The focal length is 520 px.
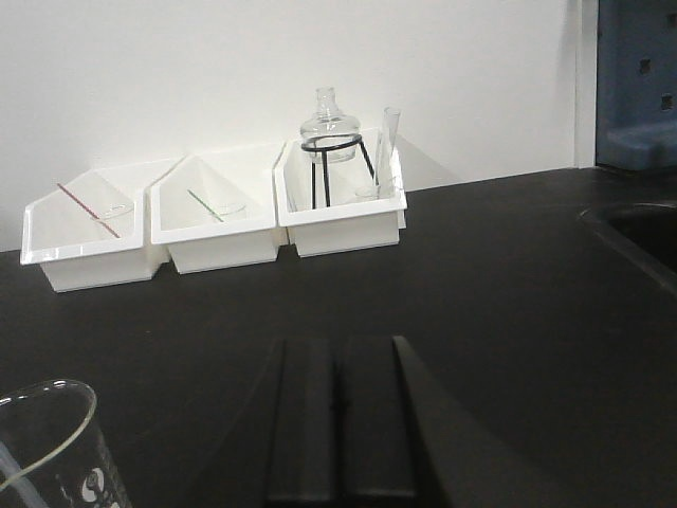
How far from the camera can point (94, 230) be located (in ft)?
2.472

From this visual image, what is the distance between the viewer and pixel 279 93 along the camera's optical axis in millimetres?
783

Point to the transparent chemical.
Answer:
(51, 446)

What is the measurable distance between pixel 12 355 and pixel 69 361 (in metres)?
0.078

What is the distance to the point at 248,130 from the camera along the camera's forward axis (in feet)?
2.642

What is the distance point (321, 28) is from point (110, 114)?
1.124 ft

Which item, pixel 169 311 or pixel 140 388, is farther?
pixel 169 311

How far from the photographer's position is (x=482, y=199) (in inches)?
29.67

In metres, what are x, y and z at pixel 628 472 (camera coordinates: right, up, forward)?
(0.168, -0.137, 0.304)

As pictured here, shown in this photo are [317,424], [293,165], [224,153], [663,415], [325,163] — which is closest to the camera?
[317,424]

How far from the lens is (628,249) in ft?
1.793

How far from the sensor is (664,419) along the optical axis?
0.336 m

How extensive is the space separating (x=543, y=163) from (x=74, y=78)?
2.370 feet

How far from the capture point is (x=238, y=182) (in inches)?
32.32

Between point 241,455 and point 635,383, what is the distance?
0.373 m

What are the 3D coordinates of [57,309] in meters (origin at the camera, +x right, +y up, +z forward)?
(-0.334, -0.087, 0.624)

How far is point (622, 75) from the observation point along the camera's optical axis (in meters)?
0.745

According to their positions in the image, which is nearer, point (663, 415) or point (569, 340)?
point (663, 415)
